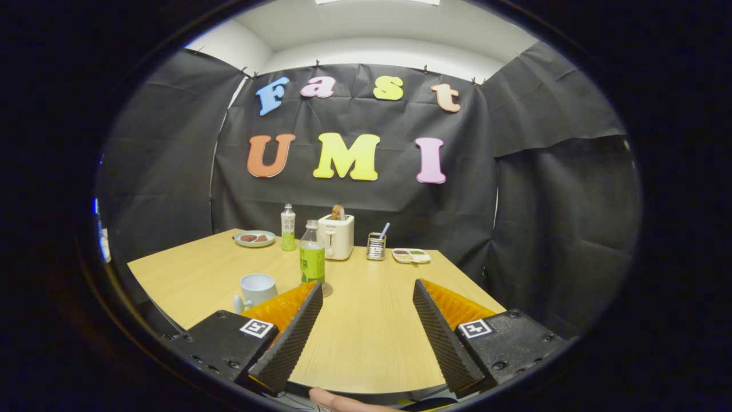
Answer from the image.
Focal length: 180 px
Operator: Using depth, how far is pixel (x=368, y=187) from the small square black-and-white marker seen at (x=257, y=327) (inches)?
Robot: 37.4 in
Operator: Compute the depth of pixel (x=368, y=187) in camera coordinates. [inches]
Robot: 38.8 in
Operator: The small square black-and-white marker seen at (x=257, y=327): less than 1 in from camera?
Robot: nope
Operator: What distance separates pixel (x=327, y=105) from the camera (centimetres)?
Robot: 96.2 cm
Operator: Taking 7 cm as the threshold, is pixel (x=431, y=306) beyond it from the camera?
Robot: yep
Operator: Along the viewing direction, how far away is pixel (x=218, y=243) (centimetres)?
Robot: 60.8 cm
